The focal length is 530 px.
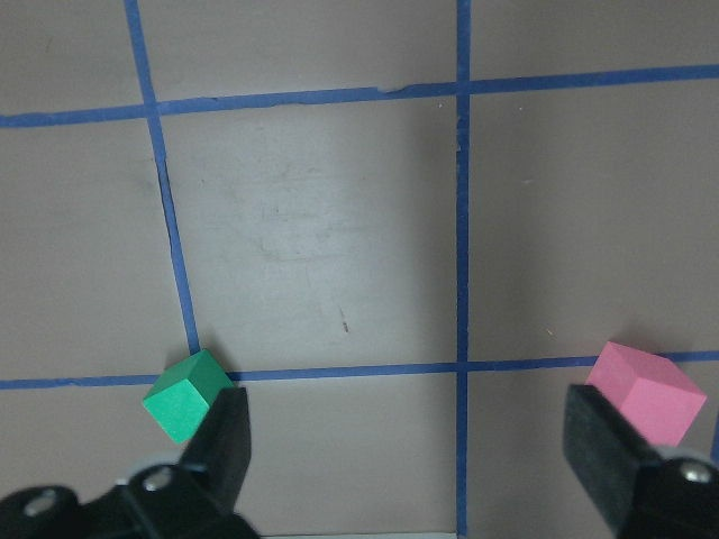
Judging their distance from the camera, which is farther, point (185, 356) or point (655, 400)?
point (185, 356)

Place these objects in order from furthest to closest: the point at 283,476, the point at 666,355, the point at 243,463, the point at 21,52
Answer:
the point at 283,476, the point at 666,355, the point at 21,52, the point at 243,463

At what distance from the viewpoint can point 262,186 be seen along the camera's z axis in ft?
1.407

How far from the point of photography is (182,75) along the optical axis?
1.320ft

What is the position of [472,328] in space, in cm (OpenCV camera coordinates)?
(9.2, 5.4, 46.5)

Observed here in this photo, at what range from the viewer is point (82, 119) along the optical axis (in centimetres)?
41.5

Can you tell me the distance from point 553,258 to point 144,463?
439 millimetres

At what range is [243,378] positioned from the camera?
48.9cm

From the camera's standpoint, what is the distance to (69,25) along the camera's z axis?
0.392 meters

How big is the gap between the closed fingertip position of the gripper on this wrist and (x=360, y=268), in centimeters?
29.4

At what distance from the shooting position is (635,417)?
417mm

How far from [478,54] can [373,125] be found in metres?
0.093

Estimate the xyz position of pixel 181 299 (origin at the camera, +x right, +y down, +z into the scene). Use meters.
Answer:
(-0.165, 0.028, 0.464)

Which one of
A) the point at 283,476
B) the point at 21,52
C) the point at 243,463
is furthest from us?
the point at 283,476

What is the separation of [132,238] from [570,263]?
0.371 m

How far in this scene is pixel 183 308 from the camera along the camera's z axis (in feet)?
1.531

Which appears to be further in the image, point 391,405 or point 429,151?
point 391,405

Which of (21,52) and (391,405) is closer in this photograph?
(21,52)

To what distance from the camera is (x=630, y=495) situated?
106mm

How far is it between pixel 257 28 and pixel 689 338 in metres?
0.442

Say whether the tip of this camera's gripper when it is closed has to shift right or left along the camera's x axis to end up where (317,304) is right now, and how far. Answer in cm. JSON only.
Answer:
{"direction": "left", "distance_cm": 5.7}

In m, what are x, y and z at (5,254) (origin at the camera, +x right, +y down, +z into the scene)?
(-0.316, -0.012, 0.454)

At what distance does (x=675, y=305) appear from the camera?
451 millimetres

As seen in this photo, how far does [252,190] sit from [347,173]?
0.080 m

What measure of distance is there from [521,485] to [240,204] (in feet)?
1.251

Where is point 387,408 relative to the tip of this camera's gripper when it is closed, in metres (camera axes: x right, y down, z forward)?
(0.006, 0.094, 0.336)

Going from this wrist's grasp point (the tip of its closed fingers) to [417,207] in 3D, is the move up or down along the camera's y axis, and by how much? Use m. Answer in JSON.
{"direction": "up", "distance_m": 0.088}
